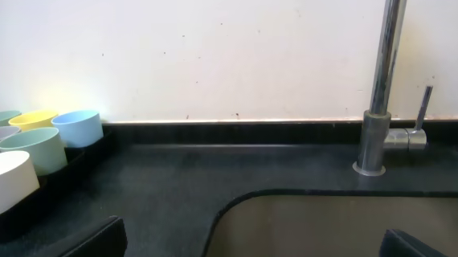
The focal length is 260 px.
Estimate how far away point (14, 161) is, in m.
0.328
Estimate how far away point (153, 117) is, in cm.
52.2
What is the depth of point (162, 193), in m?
0.386
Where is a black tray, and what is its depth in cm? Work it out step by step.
Location: (59, 182)
Edges: (43, 176), (64, 197)
Span in pixels = sqrt((64 - 43)**2 + (197 - 176)**2) = 30 px
Physical span ~ 4.2 cm
Depth = focal length * physical span / span in pixels = 260 * 4.2 / 30 = 36.4 cm
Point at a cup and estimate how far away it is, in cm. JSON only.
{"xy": [78, 124], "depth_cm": 45.1}
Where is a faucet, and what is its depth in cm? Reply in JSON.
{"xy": [381, 138], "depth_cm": 38.0}
